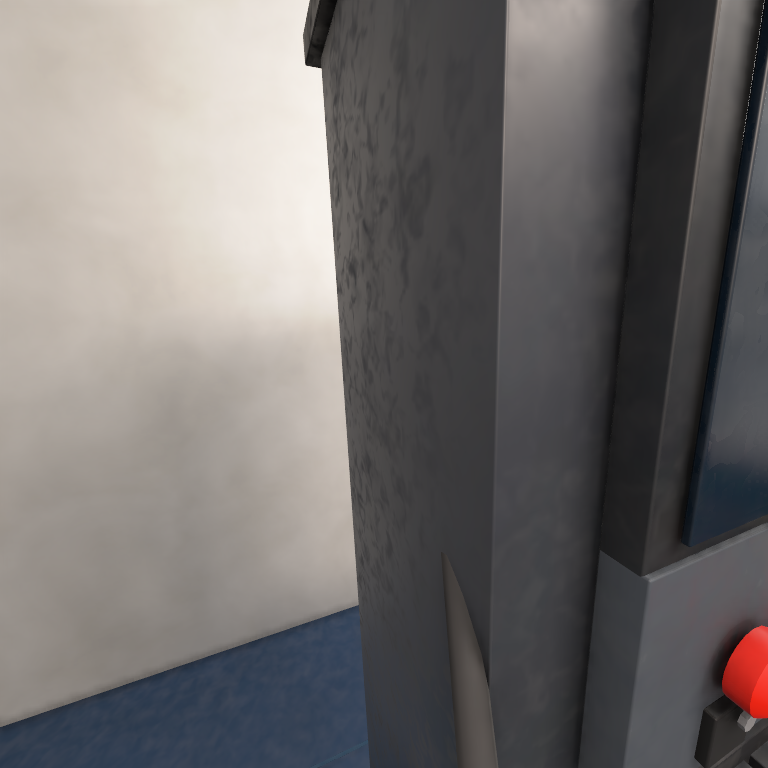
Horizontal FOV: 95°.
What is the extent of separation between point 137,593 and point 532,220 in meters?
1.627

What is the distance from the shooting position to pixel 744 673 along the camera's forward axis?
283 mm

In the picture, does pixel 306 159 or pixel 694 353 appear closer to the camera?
pixel 694 353

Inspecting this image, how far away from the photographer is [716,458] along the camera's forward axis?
0.238 meters

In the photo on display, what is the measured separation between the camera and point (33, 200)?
95.0cm

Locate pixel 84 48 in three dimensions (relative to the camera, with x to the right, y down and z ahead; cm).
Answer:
(-79.7, -89.2, 93.1)

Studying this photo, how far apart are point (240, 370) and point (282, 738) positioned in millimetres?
1172

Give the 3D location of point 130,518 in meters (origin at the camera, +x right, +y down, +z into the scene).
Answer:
(-0.853, 0.453, 1.178)

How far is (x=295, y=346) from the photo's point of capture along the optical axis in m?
1.266

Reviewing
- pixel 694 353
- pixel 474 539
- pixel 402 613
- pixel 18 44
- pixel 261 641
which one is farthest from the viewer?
pixel 261 641

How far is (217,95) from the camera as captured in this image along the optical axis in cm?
105.1

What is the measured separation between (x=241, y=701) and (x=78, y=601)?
644mm

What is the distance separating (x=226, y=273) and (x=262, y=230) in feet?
0.610

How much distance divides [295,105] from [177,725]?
2.044 meters

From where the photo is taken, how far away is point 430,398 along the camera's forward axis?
31.2 cm

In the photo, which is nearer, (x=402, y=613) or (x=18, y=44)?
(x=402, y=613)

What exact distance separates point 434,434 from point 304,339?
1.037 m

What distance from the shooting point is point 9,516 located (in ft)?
3.477

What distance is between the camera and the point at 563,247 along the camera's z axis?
8.73 inches

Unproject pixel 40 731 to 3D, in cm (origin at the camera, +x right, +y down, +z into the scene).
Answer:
(-111.7, 113.0, 113.8)

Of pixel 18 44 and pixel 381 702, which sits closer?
pixel 381 702

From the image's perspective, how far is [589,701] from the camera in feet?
1.017

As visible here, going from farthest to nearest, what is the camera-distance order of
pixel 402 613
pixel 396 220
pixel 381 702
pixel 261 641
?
pixel 261 641
pixel 381 702
pixel 402 613
pixel 396 220
